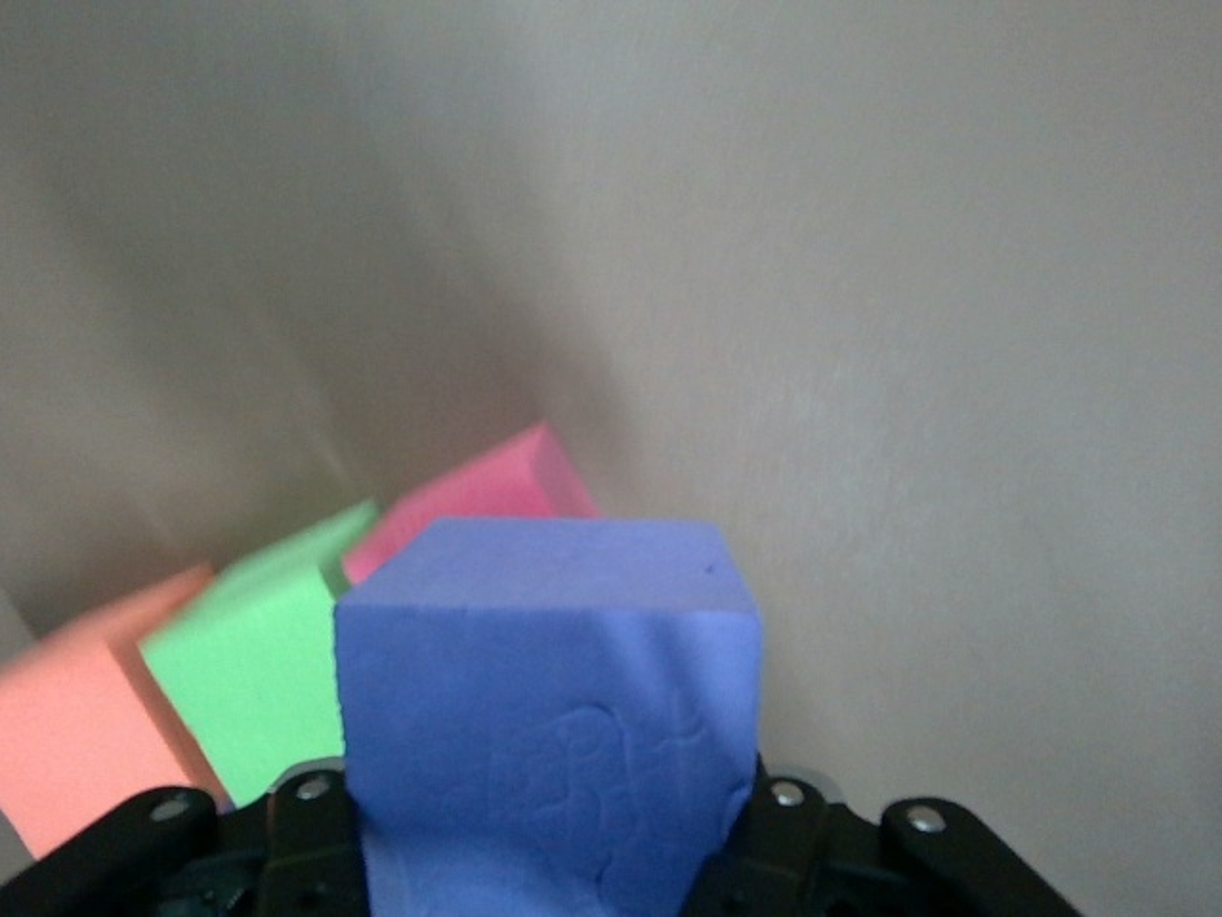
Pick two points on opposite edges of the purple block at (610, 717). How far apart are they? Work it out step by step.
Actual span: about 5.6 cm
Opposite edges: (344, 717), (755, 717)
Span in pixels = 755 - 344 = 411 px
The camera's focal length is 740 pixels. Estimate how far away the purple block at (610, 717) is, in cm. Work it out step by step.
Distance from the camera = focal length * actual span / span in pixels = 740 * 5.6 / 411 = 10.1 cm
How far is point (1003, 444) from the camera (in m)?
0.25
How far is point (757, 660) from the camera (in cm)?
9.8
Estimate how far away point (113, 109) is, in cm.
23.2
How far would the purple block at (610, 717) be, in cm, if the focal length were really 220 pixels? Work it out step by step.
Distance from the camera = focal length * actual span / span in pixels = 220 * 5.6 / 411 = 3.0 cm
